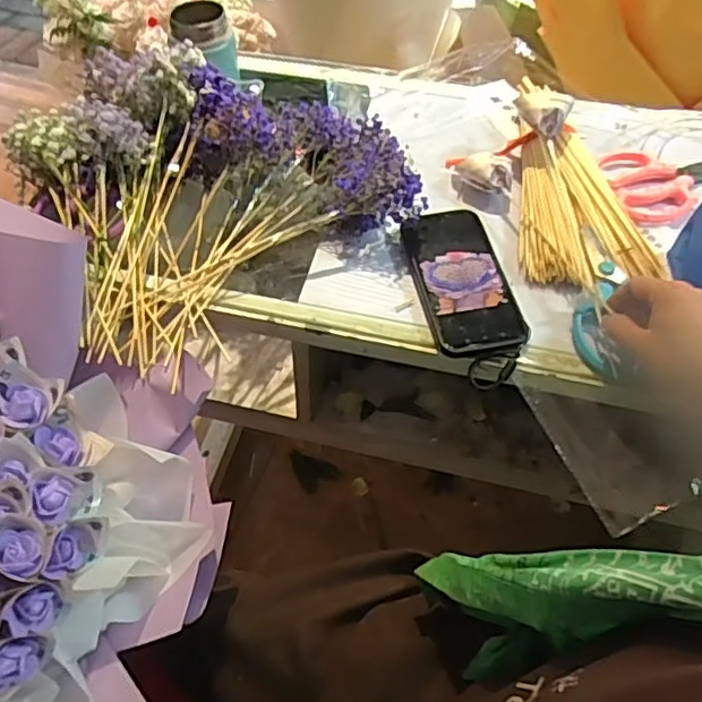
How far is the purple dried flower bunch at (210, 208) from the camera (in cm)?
61.7
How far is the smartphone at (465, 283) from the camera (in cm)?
58.7
